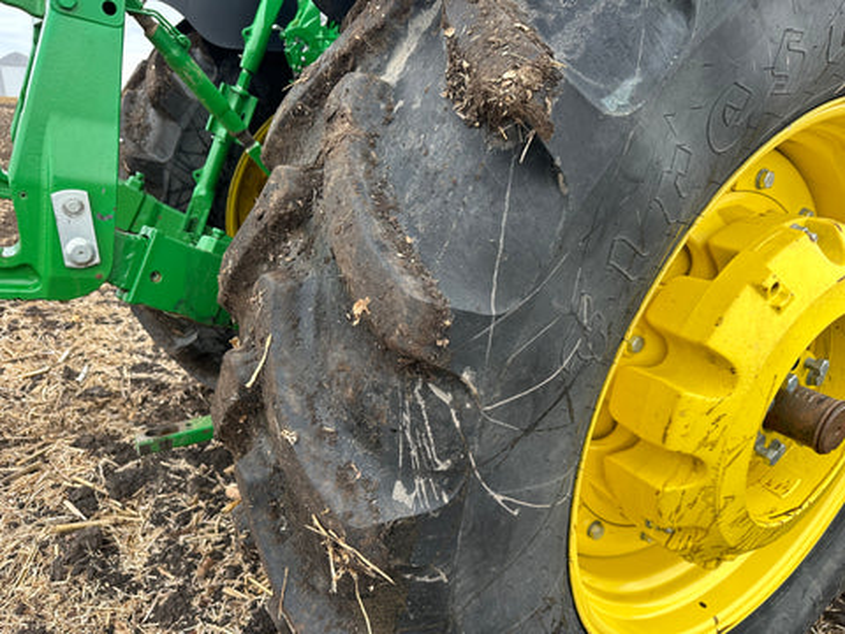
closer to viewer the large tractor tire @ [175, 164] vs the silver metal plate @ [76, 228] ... the silver metal plate
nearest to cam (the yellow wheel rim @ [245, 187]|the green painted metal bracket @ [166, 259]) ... the green painted metal bracket
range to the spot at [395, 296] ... 1.59 m
